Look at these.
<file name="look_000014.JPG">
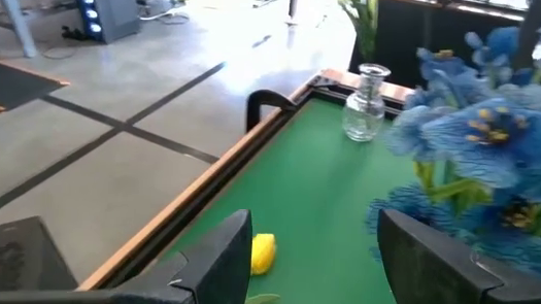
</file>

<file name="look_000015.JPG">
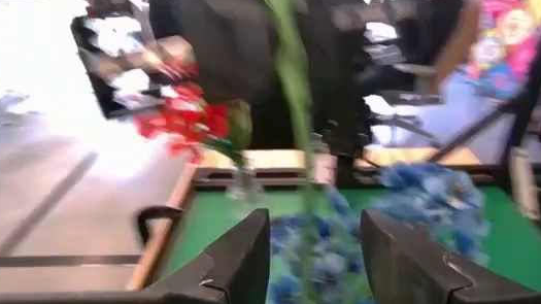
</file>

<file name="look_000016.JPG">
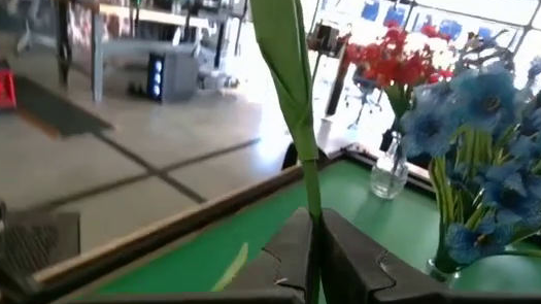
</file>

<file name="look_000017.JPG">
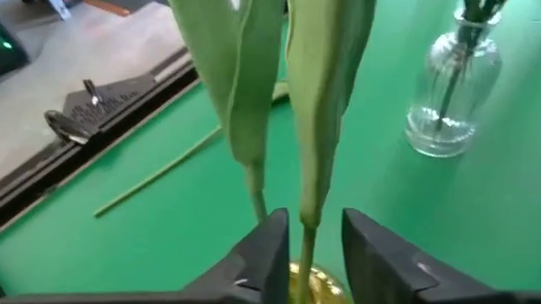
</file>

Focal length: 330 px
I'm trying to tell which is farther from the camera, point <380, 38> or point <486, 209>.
point <380, 38>

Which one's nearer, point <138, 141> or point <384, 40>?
point <138, 141>

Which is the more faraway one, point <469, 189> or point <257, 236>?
point <469, 189>

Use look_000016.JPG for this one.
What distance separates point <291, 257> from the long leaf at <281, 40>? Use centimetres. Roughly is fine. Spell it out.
six centimetres

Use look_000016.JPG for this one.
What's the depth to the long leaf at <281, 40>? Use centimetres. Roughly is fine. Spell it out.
nine centimetres

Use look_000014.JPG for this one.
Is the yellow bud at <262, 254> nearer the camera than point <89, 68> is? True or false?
true

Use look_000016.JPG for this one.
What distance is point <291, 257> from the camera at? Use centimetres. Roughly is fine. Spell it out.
seven centimetres

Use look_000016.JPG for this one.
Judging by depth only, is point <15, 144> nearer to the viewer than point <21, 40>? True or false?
true

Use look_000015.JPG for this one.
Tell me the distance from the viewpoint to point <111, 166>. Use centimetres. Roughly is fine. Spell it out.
two hundred fifty-eight centimetres

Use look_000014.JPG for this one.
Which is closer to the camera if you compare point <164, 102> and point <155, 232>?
point <155, 232>

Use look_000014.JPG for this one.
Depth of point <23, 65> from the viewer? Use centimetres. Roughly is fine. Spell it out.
two hundred seventy-three centimetres

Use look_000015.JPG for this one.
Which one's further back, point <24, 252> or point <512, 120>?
point <24, 252>

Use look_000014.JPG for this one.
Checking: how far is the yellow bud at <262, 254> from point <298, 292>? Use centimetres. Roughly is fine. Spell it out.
six centimetres

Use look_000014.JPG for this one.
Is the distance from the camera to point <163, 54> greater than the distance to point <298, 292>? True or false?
true

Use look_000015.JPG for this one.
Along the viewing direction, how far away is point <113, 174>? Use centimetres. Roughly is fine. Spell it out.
two hundred forty-eight centimetres

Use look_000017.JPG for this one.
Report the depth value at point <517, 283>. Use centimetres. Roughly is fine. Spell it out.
twenty-three centimetres

